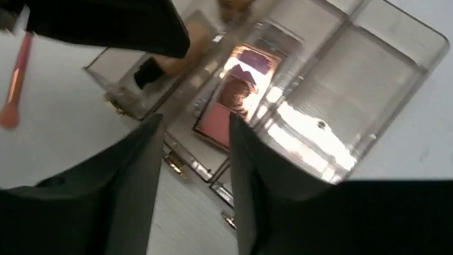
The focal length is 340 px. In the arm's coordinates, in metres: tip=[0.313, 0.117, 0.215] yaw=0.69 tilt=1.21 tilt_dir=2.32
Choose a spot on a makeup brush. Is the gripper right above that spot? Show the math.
Makeup brush: pixel (9, 117)
Going straight down, the gripper lands at: (233, 163)
Error right in the picture ≈ -0.256 m
Error up in the picture ≈ 0.050 m
Picture right, in the arm's axes = (cos(yaw), sin(yaw)) = (cos(0.69), sin(0.69)) = (0.771, 0.637)
Picture up, in the arm's axes = (-sin(yaw), cos(yaw)) = (-0.637, 0.771)
Move = error right × picture right + error up × picture up = -0.256 × (0.771, 0.637) + 0.050 × (-0.637, 0.771) = (-0.229, -0.125) m
Goal = tip + move = (0.313, 0.117) + (-0.229, -0.125) = (0.084, -0.008) m
Distance to move = √((-0.229)² + (-0.125)²) = 0.261 m
Lined up (within 0.02 m)? 0.261 ≥ 0.02, so no
